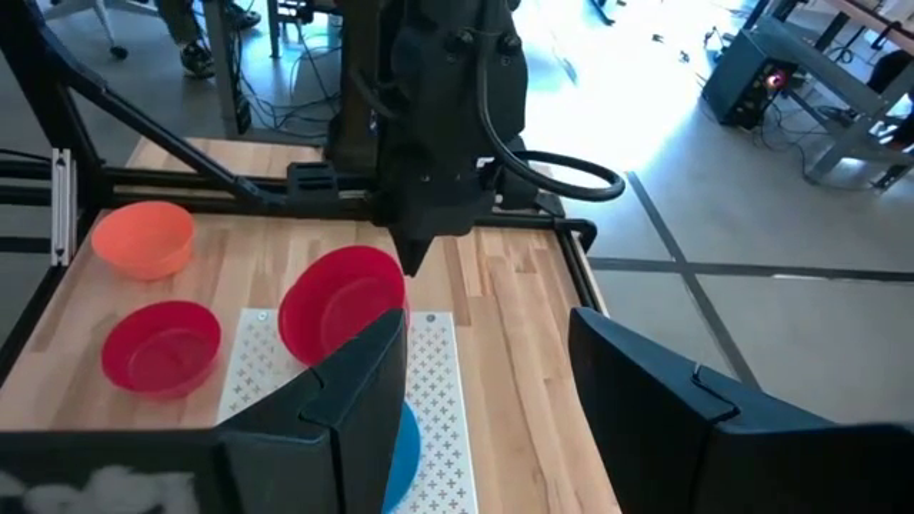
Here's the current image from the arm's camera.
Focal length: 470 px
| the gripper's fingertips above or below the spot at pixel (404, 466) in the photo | above |
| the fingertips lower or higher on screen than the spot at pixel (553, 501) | higher |
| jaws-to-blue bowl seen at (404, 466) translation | 50 mm left; 225 mm down; 184 mm forward |
